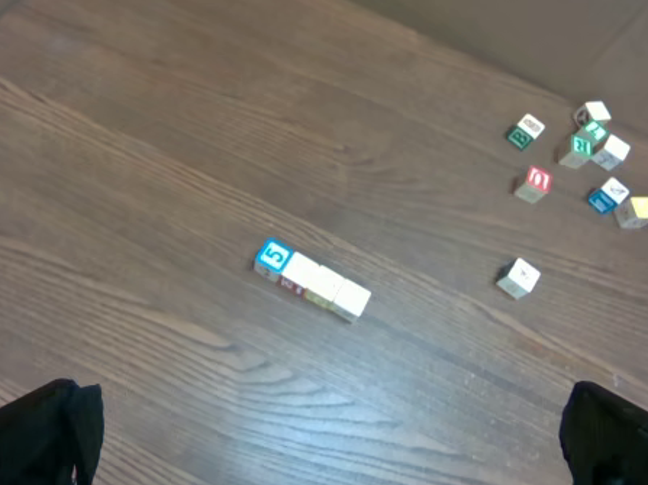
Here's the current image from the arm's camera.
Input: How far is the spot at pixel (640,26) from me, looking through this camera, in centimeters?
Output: 58.9
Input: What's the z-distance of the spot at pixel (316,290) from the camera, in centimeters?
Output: 47.9
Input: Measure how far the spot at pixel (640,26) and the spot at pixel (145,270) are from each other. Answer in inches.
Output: 25.9
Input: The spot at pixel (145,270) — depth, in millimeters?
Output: 485
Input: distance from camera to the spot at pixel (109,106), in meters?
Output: 0.556
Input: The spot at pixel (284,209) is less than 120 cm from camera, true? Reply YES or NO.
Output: YES
